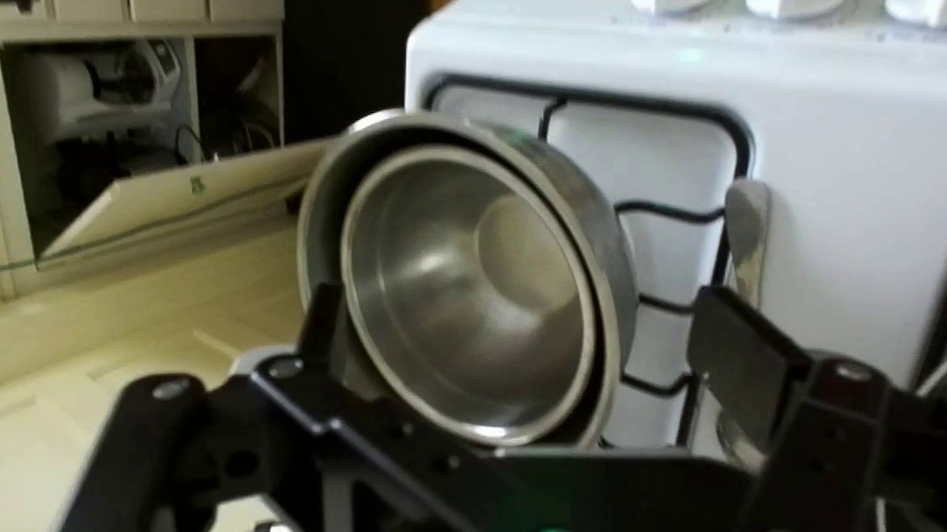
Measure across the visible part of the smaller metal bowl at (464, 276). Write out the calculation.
Real span ≈ 18.0 cm
Opposite edges: (372, 169), (563, 419)
Apparent span = √((563 − 372)² + (419 − 169)²) = 315 px
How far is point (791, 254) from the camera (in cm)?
36.6
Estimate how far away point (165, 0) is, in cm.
165.1
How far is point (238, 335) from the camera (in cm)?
164.0
